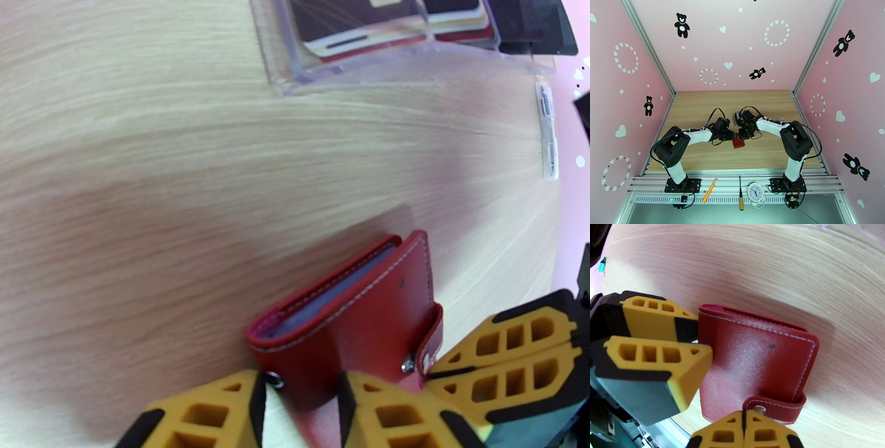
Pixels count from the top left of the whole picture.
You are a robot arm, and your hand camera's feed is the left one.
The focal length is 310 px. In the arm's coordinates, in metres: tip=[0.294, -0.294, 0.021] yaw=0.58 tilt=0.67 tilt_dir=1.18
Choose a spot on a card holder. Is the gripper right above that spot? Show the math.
Card holder: pixel (360, 324)
Spot straight below the gripper: (304, 380)
Offset right in the image ≈ 0.019 m
Offset up in the image ≈ 0.018 m
Image right, in the arm's axes = (cos(yaw), sin(yaw)) = (cos(0.58), sin(0.58)) = (0.836, 0.548)
Image up, in the arm's axes = (-sin(yaw), cos(yaw)) = (-0.548, 0.836)
Move = offset right × image right + offset up × image up = 0.019 × (0.836, 0.548) + 0.018 × (-0.548, 0.836) = (0.006, 0.025) m
New position = tip + move = (0.294, -0.294) + (0.006, 0.025) = (0.300, -0.269) m
Distance to move = √(0.006² + 0.025²) = 0.026 m
Lined up (within 0.02 m)? 0.026 ≥ 0.02, so no
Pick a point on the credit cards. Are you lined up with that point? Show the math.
Credit cards: pixel (382, 34)
Spot straight below the gripper: (304, 380)
Offset right in the image ≈ 0.012 m
Offset up in the image ≈ 0.103 m
Image right, in the arm's axes = (cos(yaw), sin(yaw)) = (cos(0.58), sin(0.58)) = (0.836, 0.548)
Image up, in the arm's axes = (-sin(yaw), cos(yaw)) = (-0.548, 0.836)
Move = offset right × image right + offset up × image up = 0.012 × (0.836, 0.548) + 0.103 × (-0.548, 0.836) = (-0.046, 0.093) m
New position = tip + move = (0.294, -0.294) + (-0.046, 0.093) = (0.248, -0.201) m
Distance to move = √((-0.046)² + 0.093²) = 0.104 m
Lined up (within 0.02 m)? 0.104 ≥ 0.02, so no
